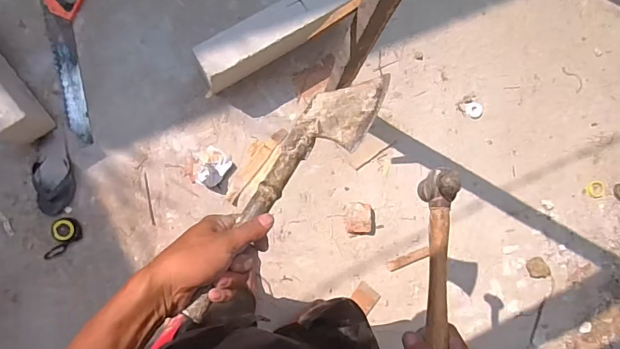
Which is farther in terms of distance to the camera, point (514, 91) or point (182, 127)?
point (514, 91)

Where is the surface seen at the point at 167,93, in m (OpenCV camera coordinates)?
(-0.437, -0.250, 1.322)

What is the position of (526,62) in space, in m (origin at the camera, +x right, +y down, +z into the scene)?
(0.739, -0.381, 1.472)

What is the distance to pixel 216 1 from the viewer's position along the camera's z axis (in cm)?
136.5

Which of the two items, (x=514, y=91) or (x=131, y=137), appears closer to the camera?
(x=131, y=137)

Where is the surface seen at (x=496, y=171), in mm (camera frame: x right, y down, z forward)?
(627, -9, 1446)

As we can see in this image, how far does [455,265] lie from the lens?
1.413m

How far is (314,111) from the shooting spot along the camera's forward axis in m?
0.543

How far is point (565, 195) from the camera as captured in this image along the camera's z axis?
1462mm

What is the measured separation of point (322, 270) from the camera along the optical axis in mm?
1347

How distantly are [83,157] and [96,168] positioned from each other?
0.165ft

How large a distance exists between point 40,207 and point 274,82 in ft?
2.522

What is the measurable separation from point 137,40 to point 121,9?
0.106 metres

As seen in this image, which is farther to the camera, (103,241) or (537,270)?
(537,270)

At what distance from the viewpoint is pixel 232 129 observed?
1345 mm

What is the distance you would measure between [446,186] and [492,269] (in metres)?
1.115

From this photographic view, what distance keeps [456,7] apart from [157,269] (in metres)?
1.419

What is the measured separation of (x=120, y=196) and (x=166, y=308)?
3.184 ft

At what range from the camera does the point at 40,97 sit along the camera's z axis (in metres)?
1.251

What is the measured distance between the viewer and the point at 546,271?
1373mm

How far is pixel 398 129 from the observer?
1426mm
